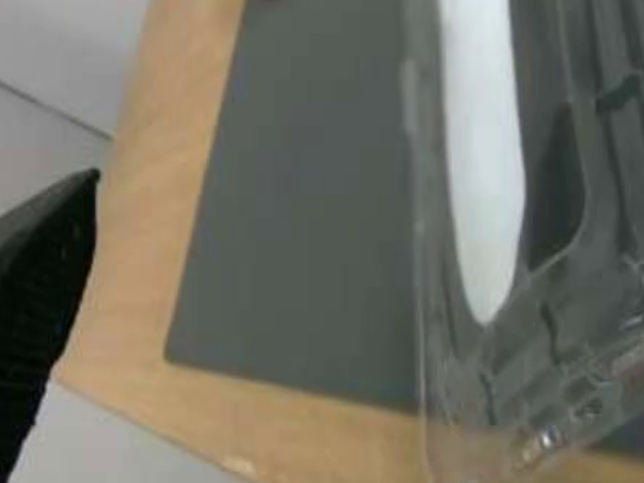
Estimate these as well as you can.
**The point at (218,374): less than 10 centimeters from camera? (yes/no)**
No.

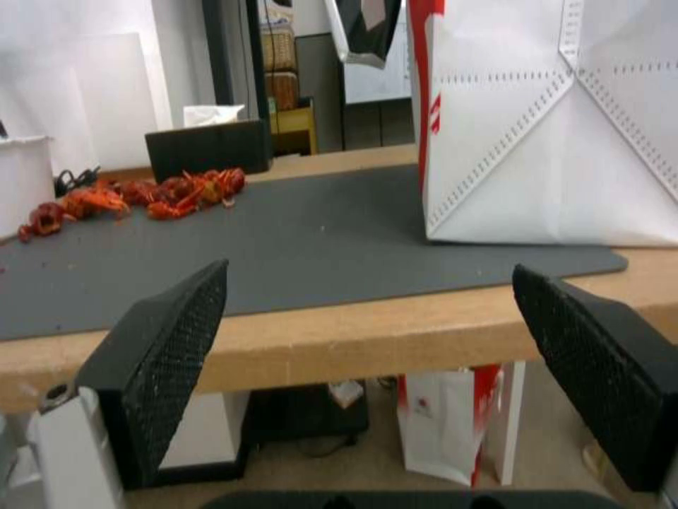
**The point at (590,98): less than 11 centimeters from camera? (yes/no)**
No.

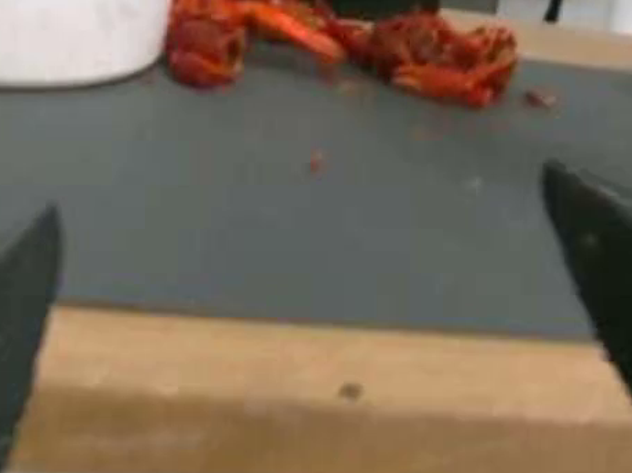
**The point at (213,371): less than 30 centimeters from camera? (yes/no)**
Yes.

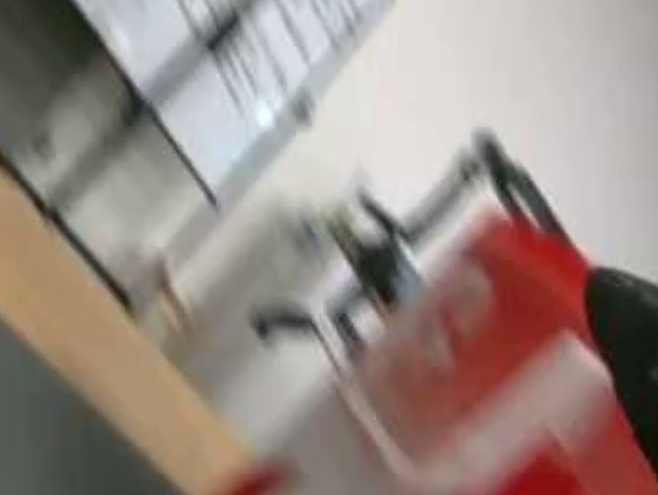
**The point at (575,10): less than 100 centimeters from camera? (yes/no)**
No.

